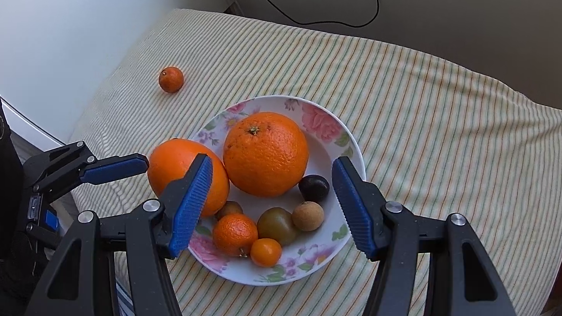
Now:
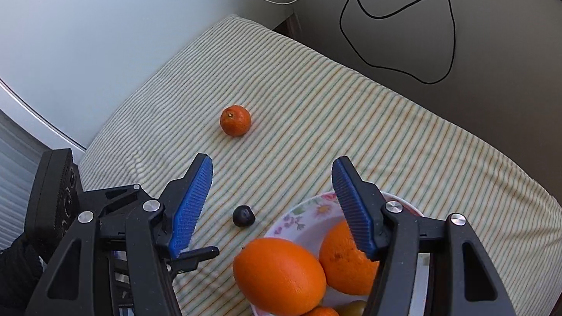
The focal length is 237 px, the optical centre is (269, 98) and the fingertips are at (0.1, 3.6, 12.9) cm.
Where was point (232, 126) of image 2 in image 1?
[166, 82]
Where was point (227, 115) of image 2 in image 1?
[162, 74]
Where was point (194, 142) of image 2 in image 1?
[143, 107]
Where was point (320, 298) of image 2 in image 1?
[225, 197]
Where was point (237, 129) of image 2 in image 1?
[171, 84]
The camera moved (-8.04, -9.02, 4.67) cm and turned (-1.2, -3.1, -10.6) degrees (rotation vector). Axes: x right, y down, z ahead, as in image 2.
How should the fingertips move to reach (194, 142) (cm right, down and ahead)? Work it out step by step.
In image 1: (143, 107)
Lens distortion: too large to triangulate
Depth ≈ 30.7 cm
Right of the camera ≈ -10.2 cm
Down from the camera ≈ 6.0 cm
Offset = (right, down, depth) - fingertips = (-10.2, 6.0, 30.7) - (0.1, 3.6, 12.9) = (-10.3, 2.4, 17.8) cm
Between the fingers? no
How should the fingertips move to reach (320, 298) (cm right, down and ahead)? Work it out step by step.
In image 1: (225, 197)
Lens distortion: too large to triangulate
Depth ≈ 12.5 cm
Right of the camera ≈ 3.8 cm
Down from the camera ≈ 14.7 cm
Offset = (right, down, depth) - fingertips = (3.8, 14.7, 12.5) - (0.1, 3.6, 12.9) = (3.7, 11.1, -0.4) cm
Between the fingers? no
